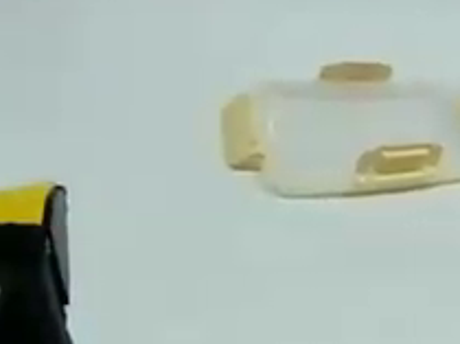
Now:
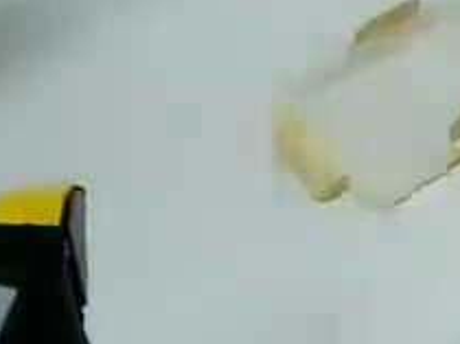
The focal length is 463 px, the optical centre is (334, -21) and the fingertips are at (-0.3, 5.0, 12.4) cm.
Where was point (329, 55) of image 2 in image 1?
[294, 76]
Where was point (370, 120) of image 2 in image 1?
[303, 132]
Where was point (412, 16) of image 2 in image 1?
[379, 81]
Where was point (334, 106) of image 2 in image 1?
[279, 111]
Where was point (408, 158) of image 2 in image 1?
[316, 164]
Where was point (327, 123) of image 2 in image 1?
[265, 113]
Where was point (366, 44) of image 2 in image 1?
[330, 85]
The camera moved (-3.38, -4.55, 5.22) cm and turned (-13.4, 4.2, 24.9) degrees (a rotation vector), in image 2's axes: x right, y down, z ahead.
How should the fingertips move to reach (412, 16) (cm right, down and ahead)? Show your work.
Same point in image 1: (379, 81)
Lens distortion: small
With the camera's turn undone = (379, 81) rotated by (13.4, -4.2, -24.9) degrees = (360, -46)
Disparity in y = -46 - 16 = -62 px
Pixels from centre = -46 - (-21) = -25 px
Depth = (focal length * move down - pixels from centre * move ahead) / disparity = (463 * (-4.55) - (-25) * 5.22) / (-62) = (-2106.65 - (-130.5)) / (-62) = -1976.15 / (-62) = 31.9 cm
Right of the camera = (x - centre x) * depth / focal length = (412 - 334) * 31.9 / 463 = 5.4 cm
Down from the camera = (y - centre y) * depth / focal length = (16 - (-21)) * 31.9 / 463 = 2.5 cm
Offset = (right, down, depth) - fingertips = (5.4, 2.5, 31.9) - (-0.3, 5.0, 12.4) = (5.7, -2.5, 19.5) cm
Between the fingers? no
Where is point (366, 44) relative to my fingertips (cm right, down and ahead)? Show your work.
Same point in image 1: (330, 85)
Lens distortion: small
With the camera's turn undone = (330, 85) rotated by (13.4, -4.2, -24.9) degrees = (318, -23)
Disparity in y = -23 - 44 = -67 px
Pixels from centre = -23 - (-21) = -2 px
Depth = (focal length * move down - pixels from centre * move ahead) / disparity = (463 * (-4.55) - (-2) * 5.22) / (-67) = (-2106.65 - (-10.44)) / (-67) = -2096.21 / (-67) = 31.3 cm
Right of the camera = (x - centre x) * depth / focal length = (366 - 334) * 31.3 / 463 = 2.2 cm
Down from the camera = (y - centre y) * depth / focal length = (44 - (-21)) * 31.3 / 463 = 4.4 cm
Offset = (right, down, depth) - fingertips = (2.2, 4.4, 31.3) - (-0.3, 5.0, 12.4) = (2.5, -0.6, 18.9) cm
Between the fingers? no
